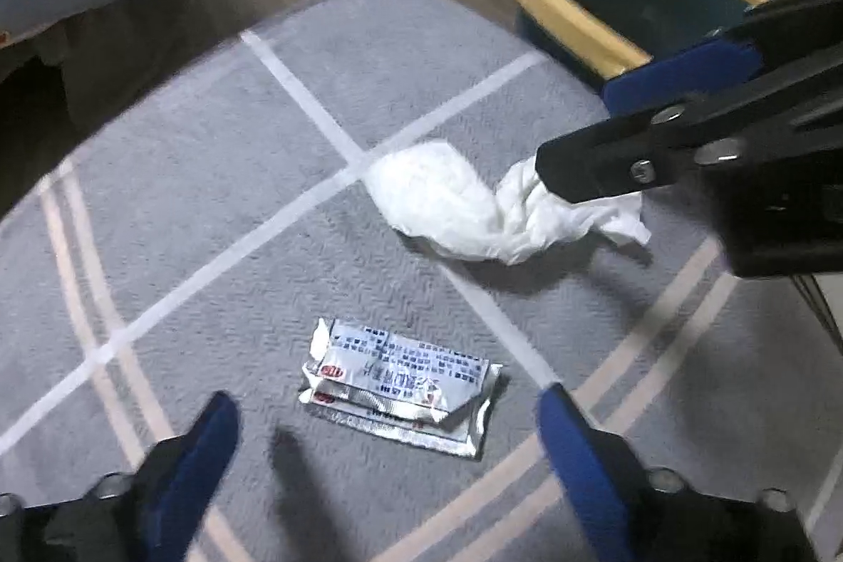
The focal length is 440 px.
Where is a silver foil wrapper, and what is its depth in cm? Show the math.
Pixel: (404, 386)
Edges: (304, 361), (490, 415)
Span in pixels = sqrt((490 - 304)^2 + (415 - 361)^2) = 194 px
Real span ≈ 6.0 cm
Distance = focal length * real span / span in pixels = 440 * 6.0 / 194 = 13.6 cm
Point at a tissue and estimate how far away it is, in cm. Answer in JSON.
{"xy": [460, 204], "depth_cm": 13.6}
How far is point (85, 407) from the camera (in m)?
0.133
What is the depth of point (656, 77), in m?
0.110
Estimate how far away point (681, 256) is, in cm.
14.6
